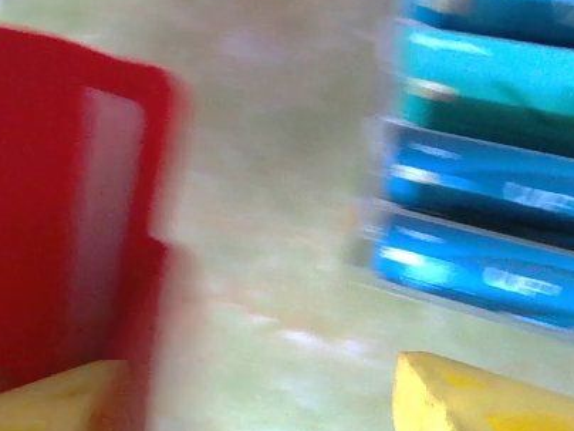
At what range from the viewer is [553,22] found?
6.49 inches

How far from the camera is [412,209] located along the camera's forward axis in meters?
0.224

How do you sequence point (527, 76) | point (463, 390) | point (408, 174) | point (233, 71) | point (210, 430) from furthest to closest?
point (233, 71) > point (210, 430) > point (408, 174) > point (527, 76) > point (463, 390)

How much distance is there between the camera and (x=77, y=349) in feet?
0.308

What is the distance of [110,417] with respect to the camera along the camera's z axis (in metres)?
0.082

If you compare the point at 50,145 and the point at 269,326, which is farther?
the point at 269,326

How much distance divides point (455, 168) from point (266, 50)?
12.9cm

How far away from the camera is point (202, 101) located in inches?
11.12

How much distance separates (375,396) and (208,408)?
7.6 centimetres

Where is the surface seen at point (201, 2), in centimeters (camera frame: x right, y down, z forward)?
(-4.7, -11.6, 29.1)

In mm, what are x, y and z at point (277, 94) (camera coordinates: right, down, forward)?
(-5, -61, 275)

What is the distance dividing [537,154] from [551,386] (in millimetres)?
109

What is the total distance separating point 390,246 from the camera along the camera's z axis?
0.732 ft

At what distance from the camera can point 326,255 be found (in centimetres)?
26.0

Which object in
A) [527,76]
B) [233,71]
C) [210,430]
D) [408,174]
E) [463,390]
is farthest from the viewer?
[233,71]

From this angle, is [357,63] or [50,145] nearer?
[50,145]

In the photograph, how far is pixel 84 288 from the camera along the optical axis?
0.093 m

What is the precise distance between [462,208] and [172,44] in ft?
0.572

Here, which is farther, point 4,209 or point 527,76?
point 527,76

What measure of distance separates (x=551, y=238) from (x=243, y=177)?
5.39 inches

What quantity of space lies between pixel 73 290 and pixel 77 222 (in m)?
0.012

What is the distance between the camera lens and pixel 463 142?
18.2cm

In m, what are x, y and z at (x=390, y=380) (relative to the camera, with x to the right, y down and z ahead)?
(0.044, 0.070, 0.247)
